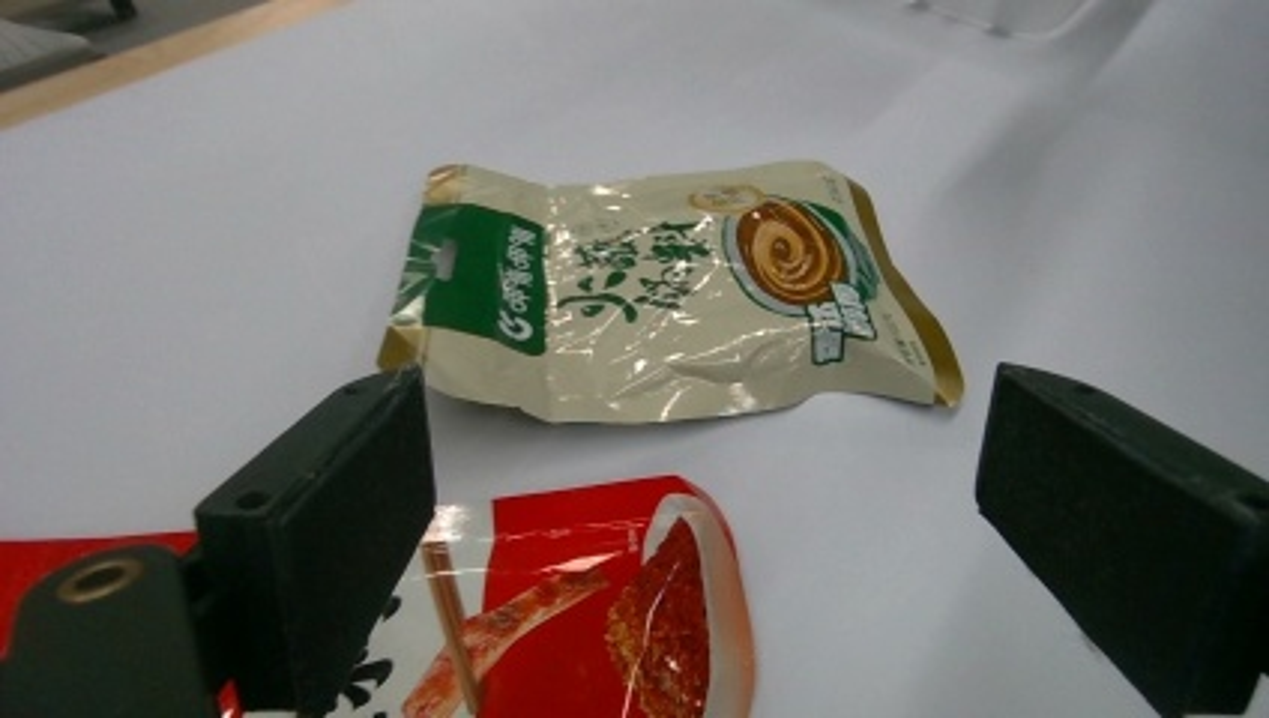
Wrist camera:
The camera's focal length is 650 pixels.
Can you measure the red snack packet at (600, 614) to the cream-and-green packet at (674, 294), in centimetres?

The straight-line distance between the red snack packet at (600, 614) and the cream-and-green packet at (674, 294) is 11.2 centimetres.

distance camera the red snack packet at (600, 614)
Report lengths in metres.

Measured from the camera, the red snack packet at (600, 614) is 0.150 metres away.

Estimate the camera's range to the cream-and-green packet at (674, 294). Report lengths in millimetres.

In this image, the depth of the cream-and-green packet at (674, 294) is roughly 223 millimetres.

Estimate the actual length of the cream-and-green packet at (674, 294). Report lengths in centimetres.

The actual length of the cream-and-green packet at (674, 294) is close to 17.5 centimetres.

